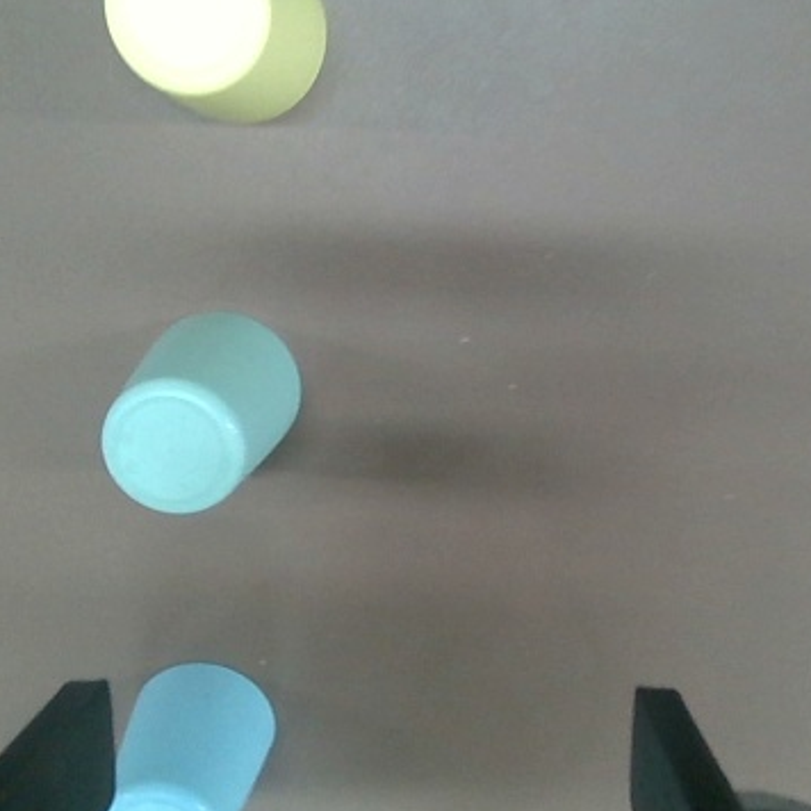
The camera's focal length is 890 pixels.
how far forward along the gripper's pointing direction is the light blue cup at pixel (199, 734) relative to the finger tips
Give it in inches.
Roughly 9.7 inches.
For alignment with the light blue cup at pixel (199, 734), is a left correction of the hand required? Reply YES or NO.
YES.
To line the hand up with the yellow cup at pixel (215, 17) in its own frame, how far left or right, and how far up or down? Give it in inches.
It's 2.5 inches left and 6.6 inches up.
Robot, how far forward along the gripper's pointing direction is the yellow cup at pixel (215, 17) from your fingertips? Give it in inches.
Still 6.1 inches.
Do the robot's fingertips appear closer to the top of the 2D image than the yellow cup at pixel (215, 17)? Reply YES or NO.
NO.
